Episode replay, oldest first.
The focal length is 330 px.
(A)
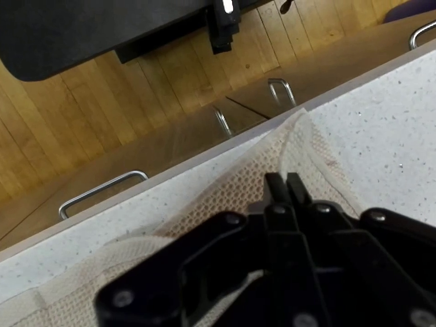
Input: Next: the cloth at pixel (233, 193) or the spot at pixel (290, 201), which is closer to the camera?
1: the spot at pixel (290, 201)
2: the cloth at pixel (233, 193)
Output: 1
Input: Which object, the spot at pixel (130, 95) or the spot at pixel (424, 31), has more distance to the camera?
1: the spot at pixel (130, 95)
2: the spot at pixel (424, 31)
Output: 1
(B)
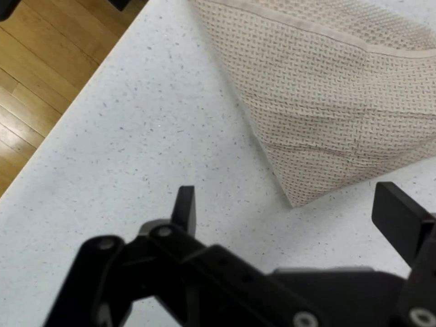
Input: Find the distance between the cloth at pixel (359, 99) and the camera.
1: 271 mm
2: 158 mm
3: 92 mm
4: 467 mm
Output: 1
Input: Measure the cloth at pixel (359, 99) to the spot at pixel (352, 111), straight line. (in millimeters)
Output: 11 mm.
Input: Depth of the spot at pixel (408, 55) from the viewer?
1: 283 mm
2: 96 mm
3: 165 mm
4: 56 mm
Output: 1
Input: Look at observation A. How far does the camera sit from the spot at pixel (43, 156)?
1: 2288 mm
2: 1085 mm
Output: 2
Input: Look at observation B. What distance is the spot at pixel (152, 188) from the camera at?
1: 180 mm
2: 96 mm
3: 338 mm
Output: 3
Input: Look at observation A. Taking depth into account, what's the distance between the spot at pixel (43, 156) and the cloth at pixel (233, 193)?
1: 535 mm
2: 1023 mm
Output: 2
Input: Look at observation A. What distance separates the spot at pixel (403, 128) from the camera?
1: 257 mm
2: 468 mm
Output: 1
